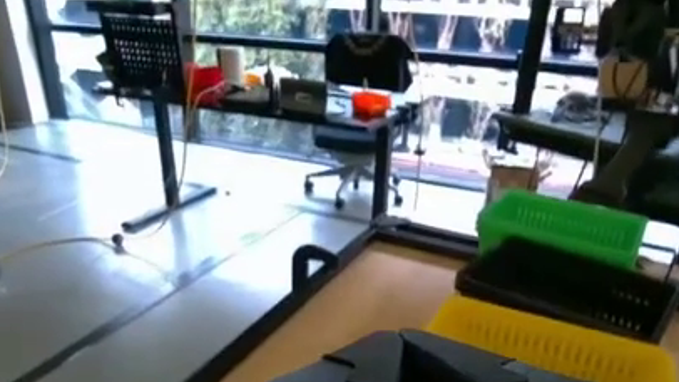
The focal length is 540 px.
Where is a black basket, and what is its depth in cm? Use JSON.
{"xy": [536, 278], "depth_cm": 53.3}
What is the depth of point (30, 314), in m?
2.313
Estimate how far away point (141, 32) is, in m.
2.532
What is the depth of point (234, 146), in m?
4.147
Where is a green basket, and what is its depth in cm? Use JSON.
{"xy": [587, 230], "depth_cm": 55.3}
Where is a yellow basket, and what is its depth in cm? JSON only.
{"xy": [581, 354], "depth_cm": 37.9}
